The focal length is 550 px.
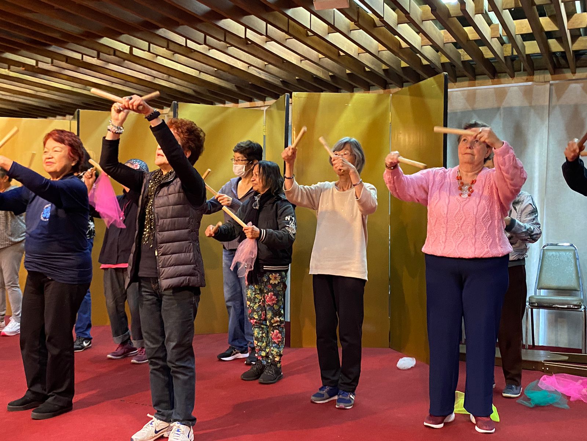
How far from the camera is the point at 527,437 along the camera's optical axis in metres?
2.86

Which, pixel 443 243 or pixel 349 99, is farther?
pixel 349 99

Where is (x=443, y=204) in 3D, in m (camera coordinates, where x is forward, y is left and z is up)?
(2.93, -0.80, 0.08)

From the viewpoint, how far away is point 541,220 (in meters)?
5.36

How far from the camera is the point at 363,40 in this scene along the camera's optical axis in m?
4.78

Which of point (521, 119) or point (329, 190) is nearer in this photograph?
point (329, 190)

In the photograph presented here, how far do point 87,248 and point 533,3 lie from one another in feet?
11.4

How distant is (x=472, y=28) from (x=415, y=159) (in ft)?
4.24

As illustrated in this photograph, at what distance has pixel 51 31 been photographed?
4656mm

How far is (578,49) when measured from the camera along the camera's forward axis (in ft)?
15.6

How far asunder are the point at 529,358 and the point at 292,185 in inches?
94.7

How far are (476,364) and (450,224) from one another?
74cm

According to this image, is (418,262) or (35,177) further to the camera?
(418,262)

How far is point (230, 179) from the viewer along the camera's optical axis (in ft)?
17.0

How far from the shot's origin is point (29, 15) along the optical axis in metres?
4.27

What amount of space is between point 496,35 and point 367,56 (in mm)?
1200

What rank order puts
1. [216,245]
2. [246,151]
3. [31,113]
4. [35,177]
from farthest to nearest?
[31,113]
[216,245]
[246,151]
[35,177]

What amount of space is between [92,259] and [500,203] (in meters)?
4.34

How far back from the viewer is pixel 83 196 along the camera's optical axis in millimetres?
3102

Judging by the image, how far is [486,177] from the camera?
2867 mm

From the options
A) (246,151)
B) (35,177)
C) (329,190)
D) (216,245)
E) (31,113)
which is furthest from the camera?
(31,113)

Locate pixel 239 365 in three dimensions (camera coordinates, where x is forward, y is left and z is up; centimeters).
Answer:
(422, 41, -111)

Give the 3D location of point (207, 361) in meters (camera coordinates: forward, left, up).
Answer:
(4.35, 0.68, -1.12)
